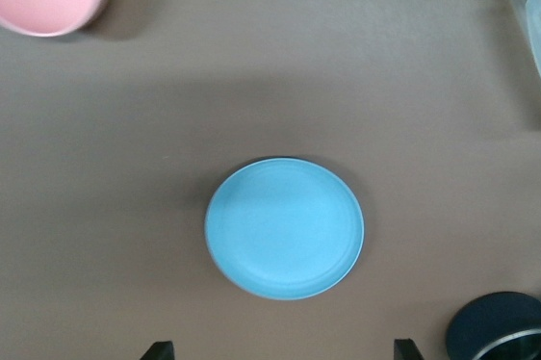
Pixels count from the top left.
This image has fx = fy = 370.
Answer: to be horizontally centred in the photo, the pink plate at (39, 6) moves right.
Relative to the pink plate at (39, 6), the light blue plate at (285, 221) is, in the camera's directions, 24.4 cm right, 22.4 cm down and 10.9 cm forward.
